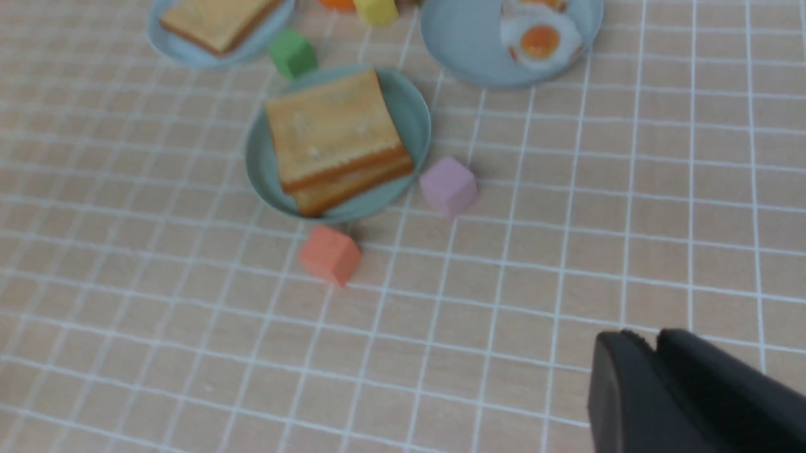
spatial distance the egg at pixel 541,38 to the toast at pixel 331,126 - 0.232 meters.
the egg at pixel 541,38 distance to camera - 0.575 meters.
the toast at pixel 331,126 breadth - 0.109 meters.
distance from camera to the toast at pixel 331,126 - 0.522 meters.
